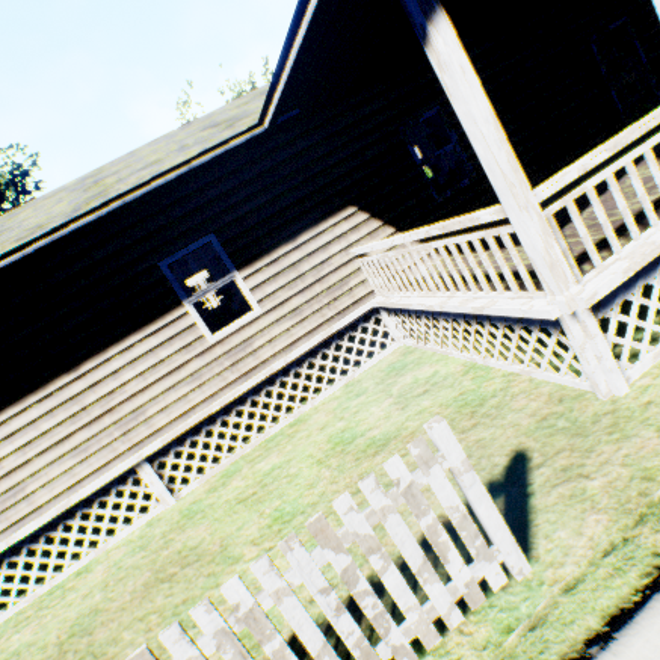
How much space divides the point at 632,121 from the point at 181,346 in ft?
34.9

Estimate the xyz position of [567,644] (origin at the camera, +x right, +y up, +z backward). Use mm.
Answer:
(1328, -1750, -2733)

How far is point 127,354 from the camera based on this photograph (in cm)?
803

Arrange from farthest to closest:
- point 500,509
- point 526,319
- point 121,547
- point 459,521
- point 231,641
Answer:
point 121,547 → point 526,319 → point 500,509 → point 459,521 → point 231,641

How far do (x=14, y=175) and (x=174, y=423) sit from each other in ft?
127

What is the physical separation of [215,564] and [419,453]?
12.8 ft

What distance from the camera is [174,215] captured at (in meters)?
8.04

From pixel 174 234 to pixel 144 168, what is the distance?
1.21 metres

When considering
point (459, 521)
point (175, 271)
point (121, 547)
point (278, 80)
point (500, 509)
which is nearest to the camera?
point (459, 521)

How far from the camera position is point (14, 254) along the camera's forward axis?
253 inches

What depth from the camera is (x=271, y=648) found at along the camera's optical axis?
295 cm

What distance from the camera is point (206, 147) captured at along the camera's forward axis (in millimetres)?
7027

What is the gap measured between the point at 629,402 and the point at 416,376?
11.5 ft

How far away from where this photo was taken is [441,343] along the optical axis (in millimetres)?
7585

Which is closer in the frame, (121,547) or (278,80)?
(278,80)

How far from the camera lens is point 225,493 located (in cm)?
760

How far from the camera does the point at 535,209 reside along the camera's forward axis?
4.08 meters

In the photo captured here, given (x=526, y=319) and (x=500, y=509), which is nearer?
(x=500, y=509)

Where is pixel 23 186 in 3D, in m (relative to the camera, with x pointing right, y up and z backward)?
(-23.84, 11.25, -38.10)

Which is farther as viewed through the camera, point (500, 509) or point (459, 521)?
point (500, 509)

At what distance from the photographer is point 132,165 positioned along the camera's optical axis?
30.8 feet

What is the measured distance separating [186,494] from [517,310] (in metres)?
6.44

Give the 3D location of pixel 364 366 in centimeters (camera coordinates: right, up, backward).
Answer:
(67, -67, -916)
